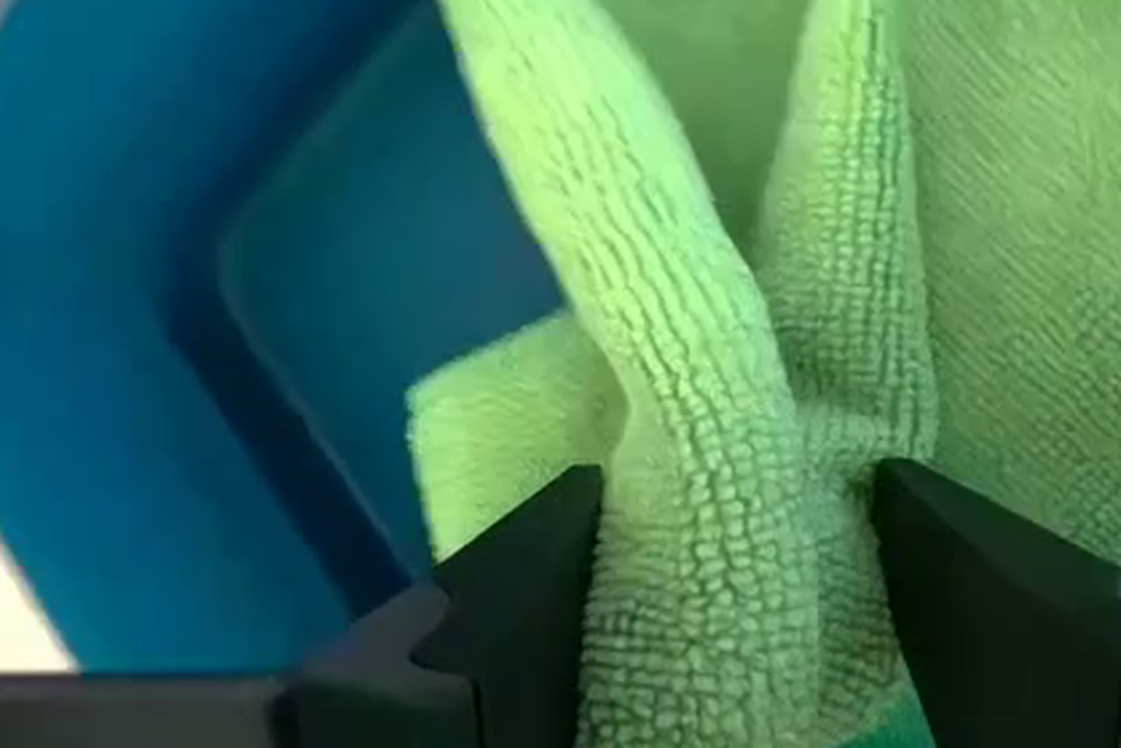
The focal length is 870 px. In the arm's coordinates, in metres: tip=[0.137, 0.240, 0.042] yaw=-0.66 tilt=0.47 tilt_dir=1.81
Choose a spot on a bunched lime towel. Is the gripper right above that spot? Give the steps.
Bunched lime towel: pixel (966, 261)
Going straight down, the gripper lands at: (734, 501)
Offset right in the picture ≈ 0.025 m
Offset up in the picture ≈ 0.031 m
Picture right, in the arm's axes = (cos(yaw), sin(yaw)) = (cos(-0.66), sin(-0.66)) = (0.790, -0.613)
Picture up, in the arm's axes = (-sin(yaw), cos(yaw)) = (0.613, 0.790)
Move = offset right * picture right + offset up * picture up = 0.025 * (0.790, -0.613) + 0.031 * (0.613, 0.790) = (0.039, 0.009) m
New position = tip + move = (0.137, 0.240) + (0.039, 0.009) = (0.176, 0.249) m
Distance to move = sqrt(0.039^2 + 0.009^2) = 0.040 m
Lined up (within 0.02 m)? 0.040 >= 0.02, so no
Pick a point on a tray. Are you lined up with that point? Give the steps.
Tray: pixel (84, 317)
Going straight down, the gripper lands at: (734, 501)
Offset right in the picture ≈ -0.143 m
Offset up in the picture ≈ 0.022 m
Picture right, in the arm's axes = (cos(yaw), sin(yaw)) = (cos(-0.66), sin(-0.66)) = (0.790, -0.613)
Picture up, in the arm's axes = (-sin(yaw), cos(yaw)) = (0.613, 0.790)
Move = offset right * picture right + offset up * picture up = -0.143 * (0.790, -0.613) + 0.022 * (0.613, 0.790) = (-0.099, 0.105) m
New position = tip + move = (0.137, 0.240) + (-0.099, 0.105) = (0.038, 0.345) m
Distance to move = sqrt((-0.099)^2 + 0.105^2) = 0.144 m
Lined up (within 0.02 m)? 0.144 >= 0.02, so no
